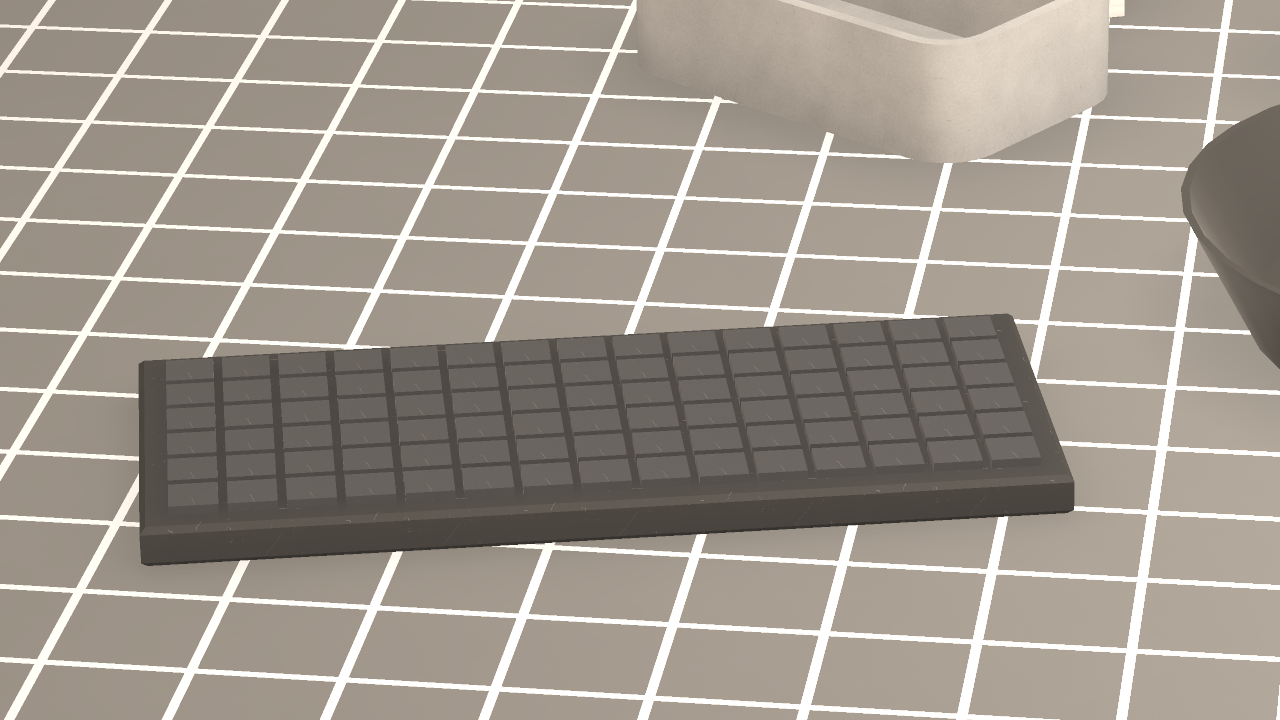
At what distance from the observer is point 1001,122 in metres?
1.95

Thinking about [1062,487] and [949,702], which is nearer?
[949,702]

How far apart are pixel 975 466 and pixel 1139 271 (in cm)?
19.8

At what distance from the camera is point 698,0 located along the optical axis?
2.00 metres

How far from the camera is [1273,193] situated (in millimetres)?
1858

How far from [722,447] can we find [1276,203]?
0.28 metres

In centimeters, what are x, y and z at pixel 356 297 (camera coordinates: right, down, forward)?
(-10.1, -2.2, 184.5)

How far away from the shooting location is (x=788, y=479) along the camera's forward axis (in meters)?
1.68

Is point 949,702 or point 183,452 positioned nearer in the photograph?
point 949,702

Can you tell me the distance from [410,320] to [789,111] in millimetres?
226

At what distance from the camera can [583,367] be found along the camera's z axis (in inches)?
68.82

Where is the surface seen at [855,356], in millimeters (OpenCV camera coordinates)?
(73, -1, 1752)

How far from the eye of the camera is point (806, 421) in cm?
170.9

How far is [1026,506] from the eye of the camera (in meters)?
1.68

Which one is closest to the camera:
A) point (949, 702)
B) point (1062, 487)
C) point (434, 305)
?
point (949, 702)

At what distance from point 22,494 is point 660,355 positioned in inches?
8.70

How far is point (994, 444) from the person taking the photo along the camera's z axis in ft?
5.54

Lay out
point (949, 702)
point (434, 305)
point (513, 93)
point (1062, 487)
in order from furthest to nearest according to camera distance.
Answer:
point (513, 93), point (434, 305), point (1062, 487), point (949, 702)

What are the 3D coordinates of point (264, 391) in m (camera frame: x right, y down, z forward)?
(-0.126, 0.011, 1.736)

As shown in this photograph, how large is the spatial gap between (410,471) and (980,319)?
221mm

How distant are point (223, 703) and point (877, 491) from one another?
23.2 cm

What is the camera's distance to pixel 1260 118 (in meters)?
1.86
